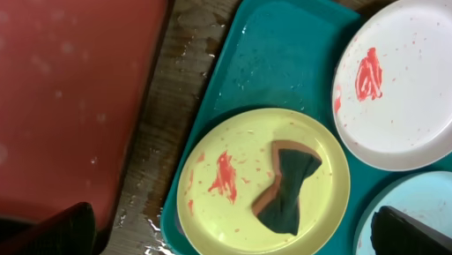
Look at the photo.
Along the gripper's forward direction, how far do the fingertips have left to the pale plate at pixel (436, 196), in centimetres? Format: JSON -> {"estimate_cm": 20.7}
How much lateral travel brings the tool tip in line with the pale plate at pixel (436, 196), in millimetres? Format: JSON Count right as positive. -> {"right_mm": 255}
